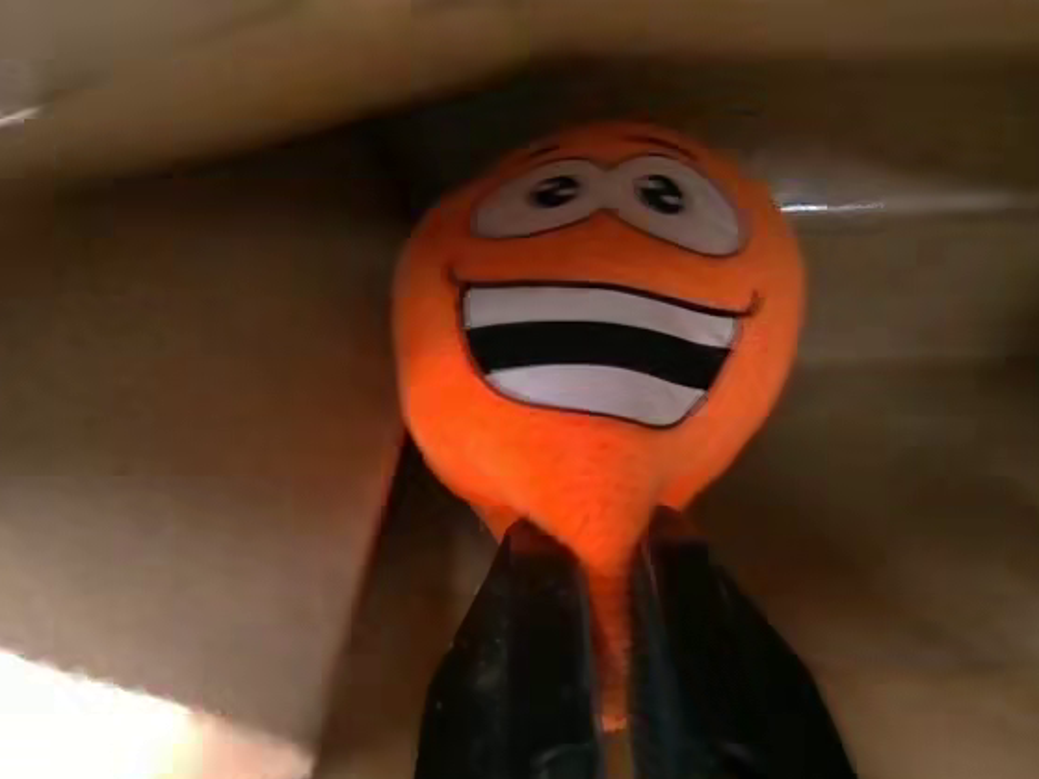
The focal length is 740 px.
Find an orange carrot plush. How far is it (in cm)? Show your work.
Position in the image: (597, 311)
Opposite edges: (396, 313), (722, 468)
Apparent span = sqrt((722 - 396)^2 + (468 - 313)^2) = 361 px
Actual span: about 5.0 cm
Distance from the camera = focal length * actual span / apparent span = 740 * 5.0 / 361 = 10.2 cm
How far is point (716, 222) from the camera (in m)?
0.108
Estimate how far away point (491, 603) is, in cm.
7.5
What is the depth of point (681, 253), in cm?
10.3
